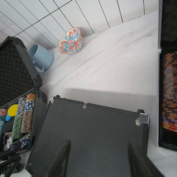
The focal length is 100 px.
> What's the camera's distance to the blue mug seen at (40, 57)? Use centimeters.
About 50.5 cm
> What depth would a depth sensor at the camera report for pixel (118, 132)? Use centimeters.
About 20.0 cm
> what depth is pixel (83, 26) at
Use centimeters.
About 44.2 cm
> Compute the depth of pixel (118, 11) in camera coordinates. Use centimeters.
About 35.3 cm
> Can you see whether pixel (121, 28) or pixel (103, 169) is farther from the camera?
Pixel (121, 28)
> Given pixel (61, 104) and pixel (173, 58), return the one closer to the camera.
Pixel (173, 58)
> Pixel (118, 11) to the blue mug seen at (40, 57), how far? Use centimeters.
About 38.8 cm
